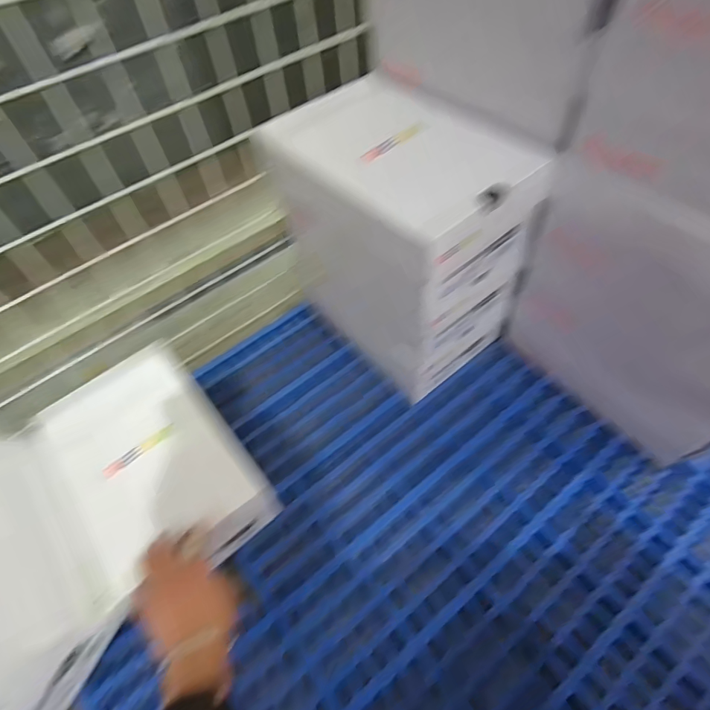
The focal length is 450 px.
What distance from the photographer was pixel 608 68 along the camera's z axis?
0.378 m

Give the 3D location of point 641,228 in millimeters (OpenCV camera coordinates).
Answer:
(284, -126, 442)

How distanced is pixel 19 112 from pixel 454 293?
0.467m

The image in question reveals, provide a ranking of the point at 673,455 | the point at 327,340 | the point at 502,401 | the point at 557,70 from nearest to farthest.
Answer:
the point at 557,70 → the point at 673,455 → the point at 502,401 → the point at 327,340

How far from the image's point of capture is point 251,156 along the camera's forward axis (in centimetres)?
59.0

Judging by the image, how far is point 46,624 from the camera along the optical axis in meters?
0.456

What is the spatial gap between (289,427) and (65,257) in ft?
1.219

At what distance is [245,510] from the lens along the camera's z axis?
549mm

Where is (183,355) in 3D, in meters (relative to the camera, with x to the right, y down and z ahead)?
(-0.284, 0.001, 0.739)

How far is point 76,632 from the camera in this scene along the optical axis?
1.539 ft

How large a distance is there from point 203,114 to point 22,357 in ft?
1.240

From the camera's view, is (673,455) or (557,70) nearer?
(557,70)

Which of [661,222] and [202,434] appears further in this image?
[202,434]

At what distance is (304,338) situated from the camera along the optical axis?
820 mm

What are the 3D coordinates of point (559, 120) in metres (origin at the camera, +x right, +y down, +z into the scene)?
(0.202, -0.231, 0.441)

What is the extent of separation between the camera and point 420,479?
66.1 centimetres

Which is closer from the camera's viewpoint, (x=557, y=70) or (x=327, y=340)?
(x=557, y=70)

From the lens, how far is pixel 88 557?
19.65 inches

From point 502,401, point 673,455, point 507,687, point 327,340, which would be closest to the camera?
point 507,687

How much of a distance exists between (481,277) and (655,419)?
299 mm

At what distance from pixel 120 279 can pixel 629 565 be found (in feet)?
2.424

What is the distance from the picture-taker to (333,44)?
568 millimetres

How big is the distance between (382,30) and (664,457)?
0.675m
